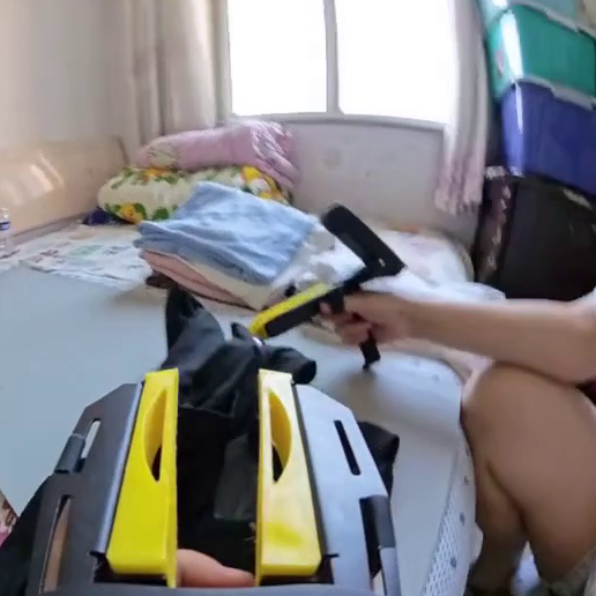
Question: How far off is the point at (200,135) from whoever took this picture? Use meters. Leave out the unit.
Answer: 1.753

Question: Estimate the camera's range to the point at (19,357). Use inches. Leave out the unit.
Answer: 18.5

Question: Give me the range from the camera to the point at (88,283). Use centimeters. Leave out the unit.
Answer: 84.6

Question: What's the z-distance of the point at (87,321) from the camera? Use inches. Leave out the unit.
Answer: 24.2

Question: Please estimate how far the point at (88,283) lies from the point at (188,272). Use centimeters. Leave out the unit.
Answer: 36.8

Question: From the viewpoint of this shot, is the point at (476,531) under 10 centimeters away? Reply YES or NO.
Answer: NO

